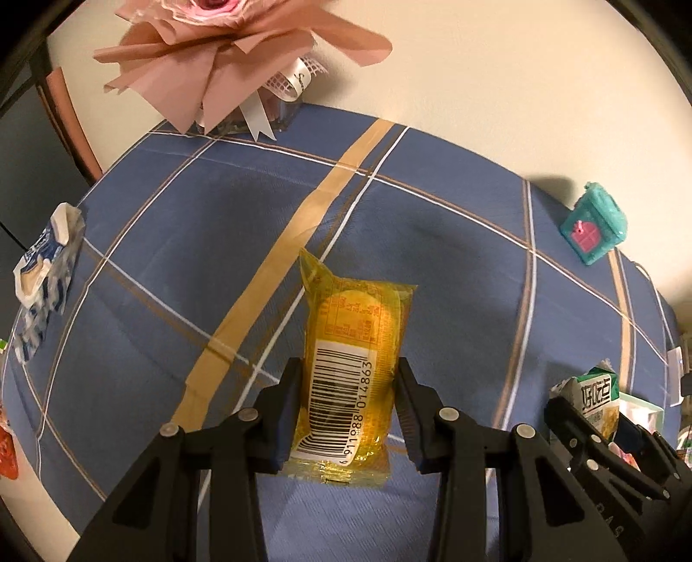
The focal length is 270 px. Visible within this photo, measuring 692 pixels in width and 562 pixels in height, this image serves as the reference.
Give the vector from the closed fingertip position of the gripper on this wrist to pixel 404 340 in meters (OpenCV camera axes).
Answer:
(0.045, -0.002, 0.066)

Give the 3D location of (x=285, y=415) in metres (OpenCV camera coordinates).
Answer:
(-0.019, 0.038, 0.078)

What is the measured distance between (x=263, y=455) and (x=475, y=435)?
0.199ft

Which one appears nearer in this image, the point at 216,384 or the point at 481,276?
the point at 216,384

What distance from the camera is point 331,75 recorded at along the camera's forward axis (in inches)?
11.70

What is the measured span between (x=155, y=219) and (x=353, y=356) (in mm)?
279

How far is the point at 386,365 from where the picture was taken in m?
0.10

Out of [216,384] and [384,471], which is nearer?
[384,471]

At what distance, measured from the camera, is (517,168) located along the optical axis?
302 mm

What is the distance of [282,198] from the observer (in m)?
0.25

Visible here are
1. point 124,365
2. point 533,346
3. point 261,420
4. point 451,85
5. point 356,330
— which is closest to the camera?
point 261,420

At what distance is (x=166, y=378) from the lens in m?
0.17

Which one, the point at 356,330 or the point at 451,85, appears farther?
the point at 451,85

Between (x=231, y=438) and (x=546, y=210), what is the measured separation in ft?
1.36

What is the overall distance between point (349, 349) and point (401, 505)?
0.14 m

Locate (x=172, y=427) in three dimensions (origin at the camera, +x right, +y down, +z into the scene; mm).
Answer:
(-54, 41, 63)

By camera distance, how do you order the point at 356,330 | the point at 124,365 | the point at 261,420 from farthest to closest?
1. the point at 124,365
2. the point at 356,330
3. the point at 261,420

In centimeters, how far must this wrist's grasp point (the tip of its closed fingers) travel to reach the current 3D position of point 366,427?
3.9

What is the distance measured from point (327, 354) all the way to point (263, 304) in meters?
0.12

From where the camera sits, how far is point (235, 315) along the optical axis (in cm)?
19.6

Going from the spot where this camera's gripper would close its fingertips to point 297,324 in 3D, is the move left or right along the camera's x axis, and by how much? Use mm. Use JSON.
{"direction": "left", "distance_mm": 35}

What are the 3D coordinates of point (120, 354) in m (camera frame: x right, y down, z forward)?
(-0.203, 0.052, 0.173)

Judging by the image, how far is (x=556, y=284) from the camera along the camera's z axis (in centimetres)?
22.7

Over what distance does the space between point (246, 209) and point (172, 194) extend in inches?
4.42

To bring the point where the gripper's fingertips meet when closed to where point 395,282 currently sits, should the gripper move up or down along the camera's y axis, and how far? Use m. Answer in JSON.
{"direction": "up", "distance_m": 0.047}

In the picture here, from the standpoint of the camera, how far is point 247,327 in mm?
193

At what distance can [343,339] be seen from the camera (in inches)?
3.80
